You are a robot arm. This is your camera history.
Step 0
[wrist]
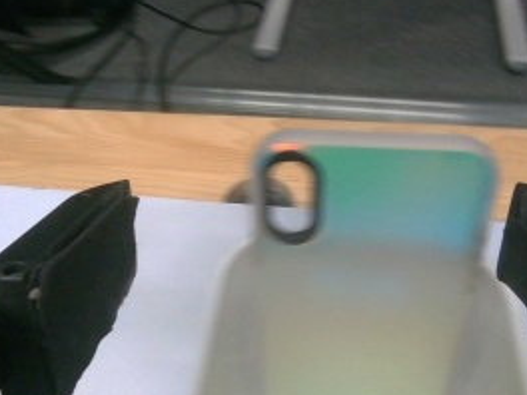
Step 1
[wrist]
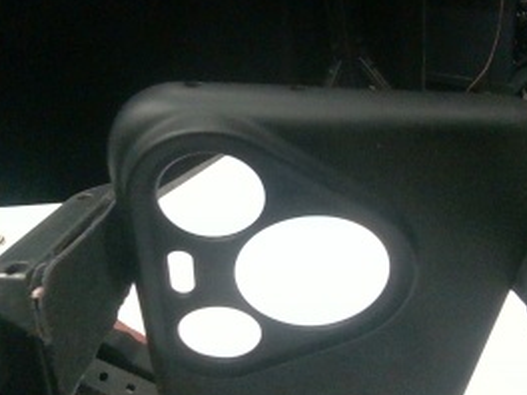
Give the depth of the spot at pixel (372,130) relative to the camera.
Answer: Roughly 7.0 cm.
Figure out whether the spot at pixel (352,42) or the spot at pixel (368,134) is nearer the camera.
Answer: The spot at pixel (368,134).
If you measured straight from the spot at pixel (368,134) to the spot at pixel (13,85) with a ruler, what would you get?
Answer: Roughly 91.7 cm.
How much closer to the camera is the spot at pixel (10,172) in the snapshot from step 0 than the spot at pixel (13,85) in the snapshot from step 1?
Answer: 47.6 cm.
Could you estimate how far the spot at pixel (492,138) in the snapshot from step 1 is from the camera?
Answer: Roughly 7.1 cm.
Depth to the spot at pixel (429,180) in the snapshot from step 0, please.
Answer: Roughly 13.0 cm.
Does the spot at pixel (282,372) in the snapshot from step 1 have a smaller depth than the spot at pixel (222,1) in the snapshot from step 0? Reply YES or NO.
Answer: YES.
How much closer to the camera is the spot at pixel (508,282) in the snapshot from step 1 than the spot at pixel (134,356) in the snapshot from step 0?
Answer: 14.8 cm.
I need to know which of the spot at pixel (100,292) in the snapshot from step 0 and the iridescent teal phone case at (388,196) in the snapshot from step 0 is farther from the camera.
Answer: The iridescent teal phone case at (388,196) in the snapshot from step 0.
